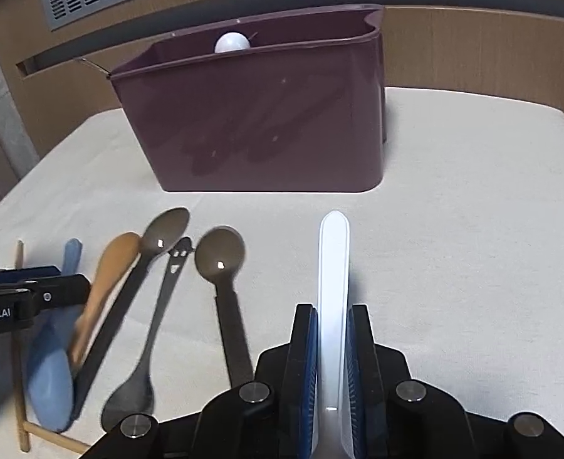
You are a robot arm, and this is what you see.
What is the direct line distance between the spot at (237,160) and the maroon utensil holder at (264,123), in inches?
1.5 inches
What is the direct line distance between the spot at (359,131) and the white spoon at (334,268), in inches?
4.2 inches
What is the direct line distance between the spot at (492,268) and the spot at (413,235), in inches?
2.0 inches
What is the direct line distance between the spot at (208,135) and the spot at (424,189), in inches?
5.8 inches
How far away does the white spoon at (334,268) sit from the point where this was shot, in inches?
5.7 inches
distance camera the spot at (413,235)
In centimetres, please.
21.3 centimetres
